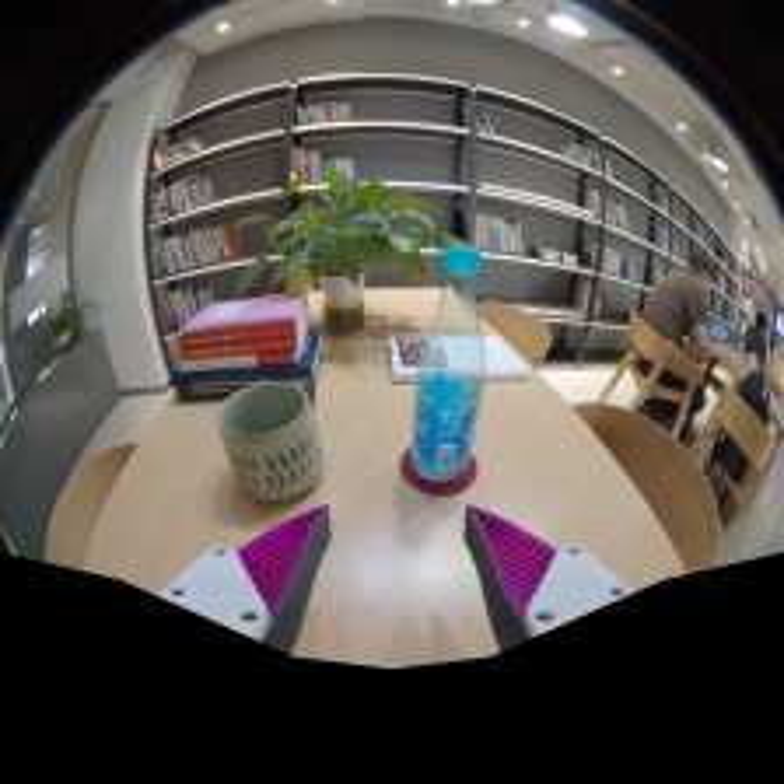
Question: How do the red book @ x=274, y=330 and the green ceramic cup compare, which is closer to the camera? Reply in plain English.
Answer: The green ceramic cup.

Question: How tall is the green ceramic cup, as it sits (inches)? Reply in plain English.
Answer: It stands 3.6 inches high.

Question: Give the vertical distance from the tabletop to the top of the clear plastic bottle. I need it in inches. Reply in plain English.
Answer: Its top is 8.7 inches up.

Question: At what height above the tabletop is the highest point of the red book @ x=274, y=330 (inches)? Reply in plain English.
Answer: It reaches 4.2 inches.

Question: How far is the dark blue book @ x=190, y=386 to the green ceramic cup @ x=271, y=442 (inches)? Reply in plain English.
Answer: It's about 11.7 inches.

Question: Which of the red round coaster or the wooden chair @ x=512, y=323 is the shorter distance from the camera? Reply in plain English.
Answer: The red round coaster, it seems.

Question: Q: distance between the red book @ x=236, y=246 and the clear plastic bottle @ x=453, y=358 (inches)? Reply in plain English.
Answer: About 76.7 inches apart.

